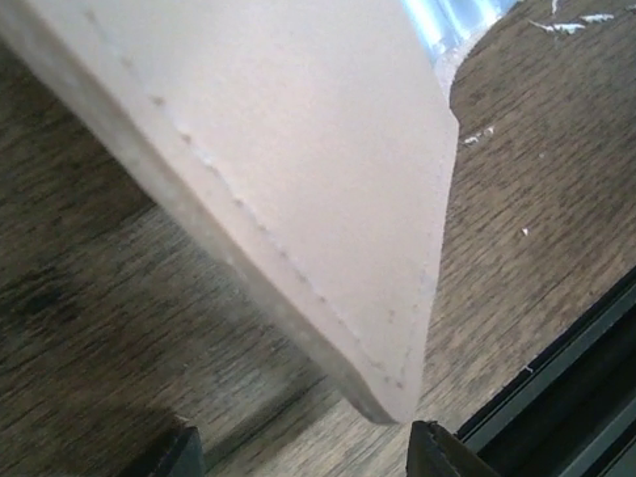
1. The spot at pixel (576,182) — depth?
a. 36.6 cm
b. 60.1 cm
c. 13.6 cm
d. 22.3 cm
c. 13.6 cm
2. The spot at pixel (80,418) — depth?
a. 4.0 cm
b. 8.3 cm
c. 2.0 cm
b. 8.3 cm
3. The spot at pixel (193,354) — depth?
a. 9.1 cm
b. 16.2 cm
a. 9.1 cm
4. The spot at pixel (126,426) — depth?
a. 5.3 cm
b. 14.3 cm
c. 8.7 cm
c. 8.7 cm
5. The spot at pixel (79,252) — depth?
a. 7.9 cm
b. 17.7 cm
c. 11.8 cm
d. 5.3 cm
a. 7.9 cm
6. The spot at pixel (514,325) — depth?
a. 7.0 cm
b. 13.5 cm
b. 13.5 cm
